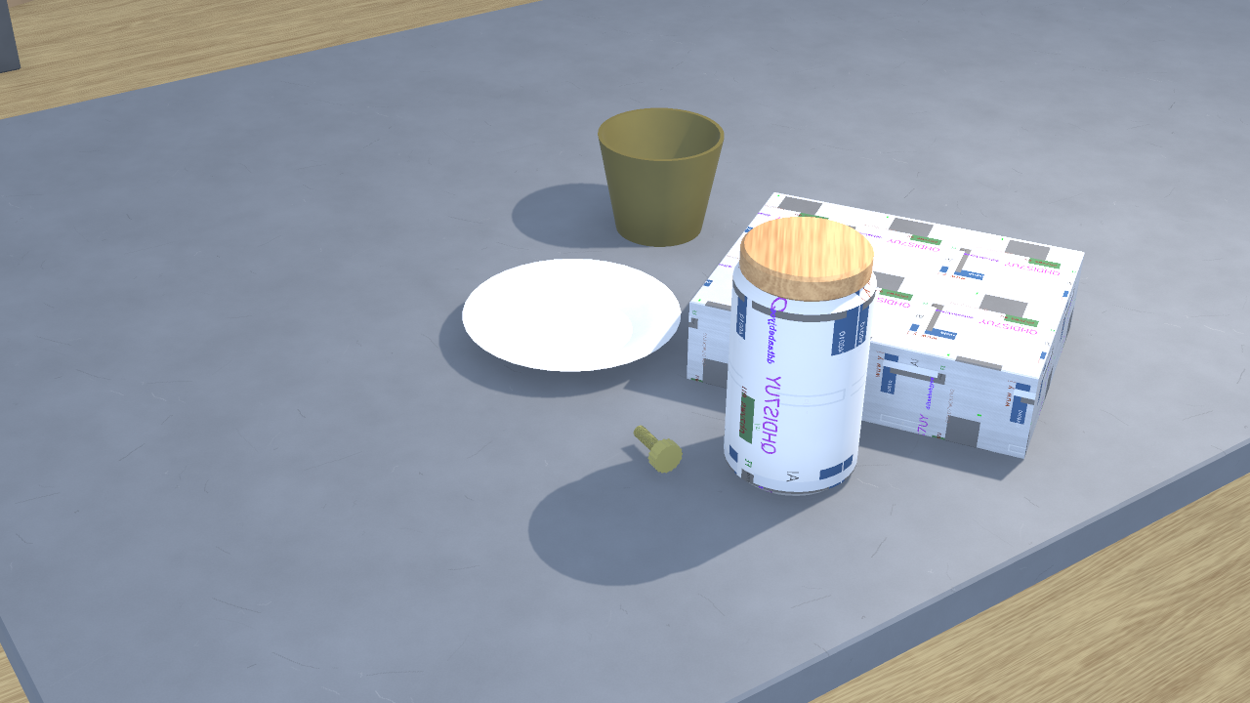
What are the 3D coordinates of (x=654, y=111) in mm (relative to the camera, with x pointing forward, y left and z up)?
(1170, -22, 179)

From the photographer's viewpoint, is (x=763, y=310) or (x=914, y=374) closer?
(x=763, y=310)

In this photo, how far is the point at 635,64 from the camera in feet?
4.725

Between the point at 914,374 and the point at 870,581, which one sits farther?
the point at 914,374

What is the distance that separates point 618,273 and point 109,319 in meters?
0.345

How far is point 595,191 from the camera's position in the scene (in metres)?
1.221

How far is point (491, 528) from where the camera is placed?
87.0 cm

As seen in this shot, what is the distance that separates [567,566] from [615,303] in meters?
0.270

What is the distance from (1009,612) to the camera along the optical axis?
1.799 metres

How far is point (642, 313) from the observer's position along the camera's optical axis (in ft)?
3.445

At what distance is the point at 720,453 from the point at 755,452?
0.167 feet

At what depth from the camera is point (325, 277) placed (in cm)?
110.4

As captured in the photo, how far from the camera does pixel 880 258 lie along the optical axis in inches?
40.00

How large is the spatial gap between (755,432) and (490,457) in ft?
0.529

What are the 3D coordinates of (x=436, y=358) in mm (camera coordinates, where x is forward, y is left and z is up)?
(1017, 123, -5)

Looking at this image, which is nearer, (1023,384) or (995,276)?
(1023,384)

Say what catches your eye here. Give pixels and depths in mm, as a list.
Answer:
- jar [798, 354]: 840 mm
- bolt [659, 450]: 905 mm

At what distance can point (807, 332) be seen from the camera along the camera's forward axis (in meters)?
0.832
